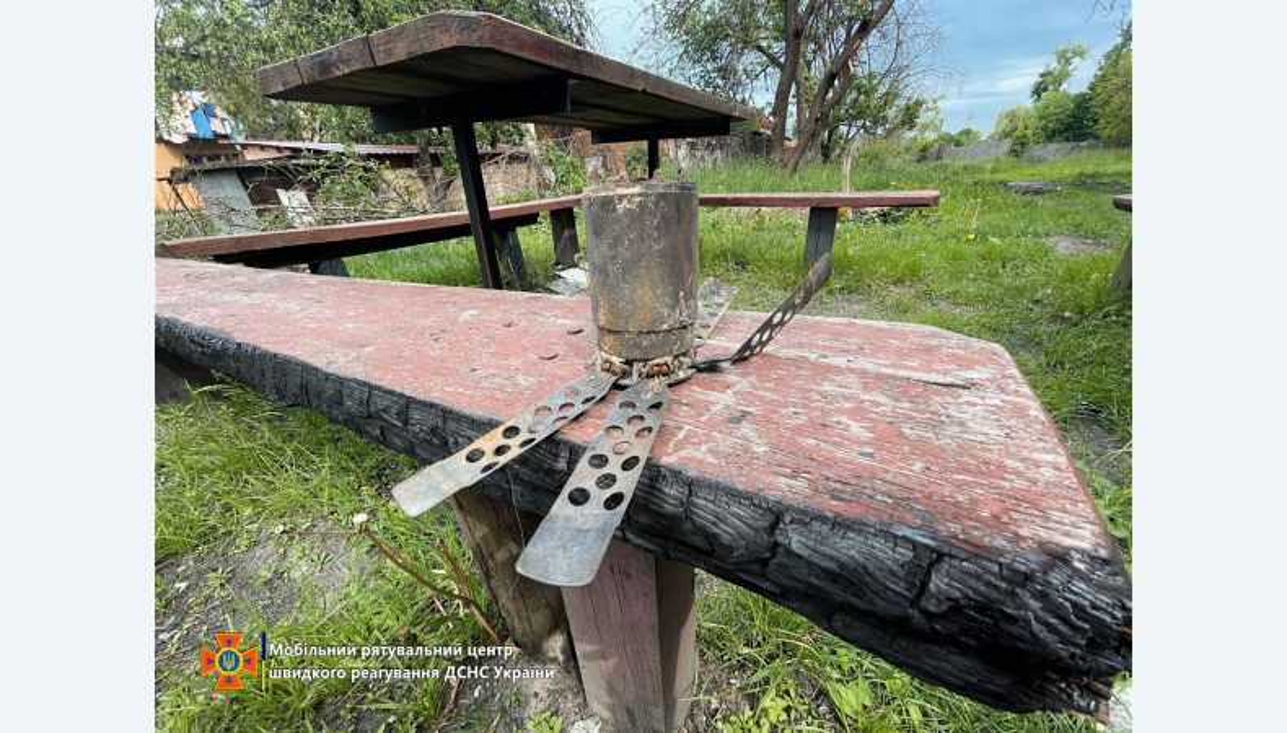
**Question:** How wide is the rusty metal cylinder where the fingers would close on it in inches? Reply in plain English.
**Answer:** From the image, the width of the rusty metal cylinder is estimated at 2.8 in.

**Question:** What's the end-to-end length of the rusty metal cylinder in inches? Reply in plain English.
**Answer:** The estimate for the length of the rusty metal cylinder is 4.7 in.

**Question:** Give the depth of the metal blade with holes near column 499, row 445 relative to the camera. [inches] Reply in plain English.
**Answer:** The picture puts the metal blade with holes near column 499, row 445 at a depth of 14.3 in.

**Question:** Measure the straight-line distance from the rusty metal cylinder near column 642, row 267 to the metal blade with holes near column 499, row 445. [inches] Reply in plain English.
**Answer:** Measured point to point, the rusty metal cylinder near column 642, row 267 and the metal blade with holes near column 499, row 445 are 5.8 in apart.

